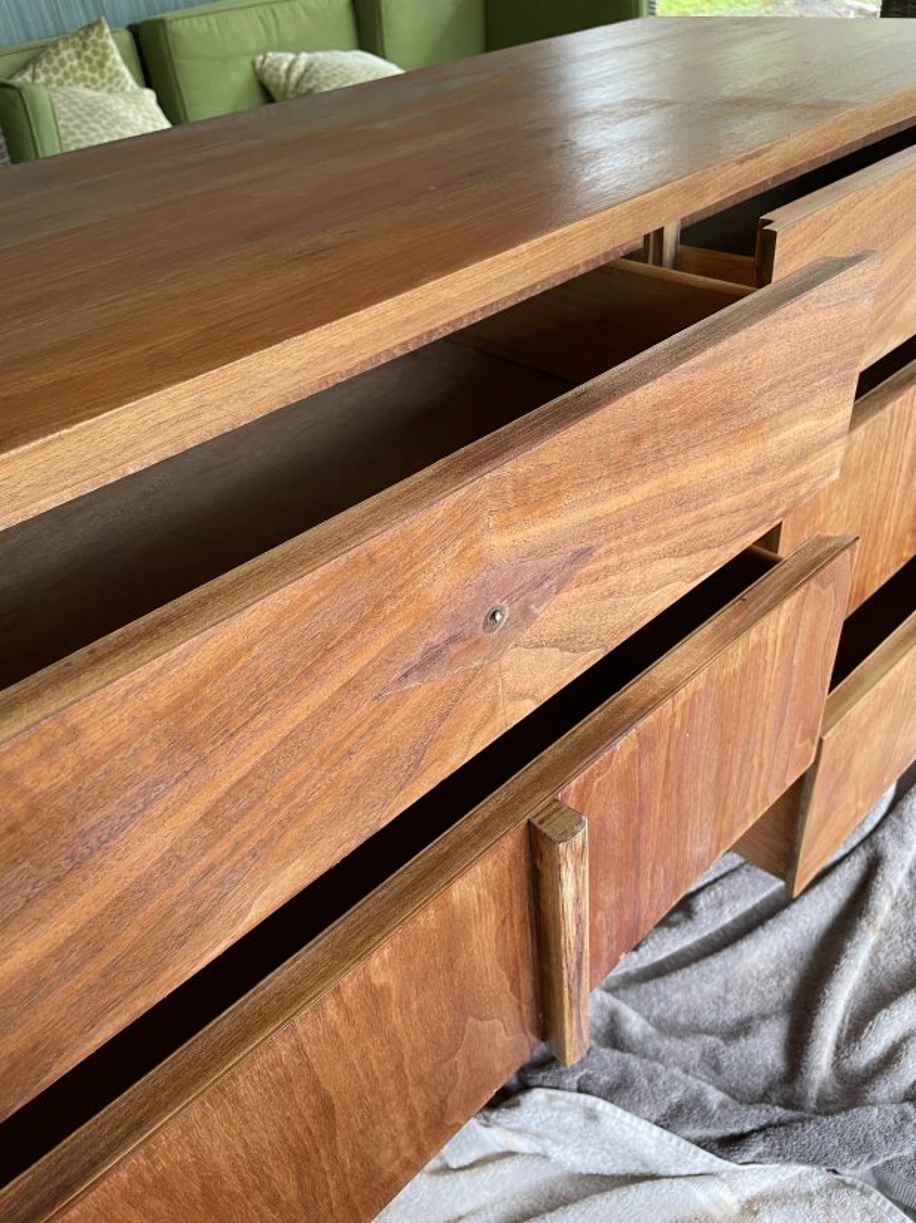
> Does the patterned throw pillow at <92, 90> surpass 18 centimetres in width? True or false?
true
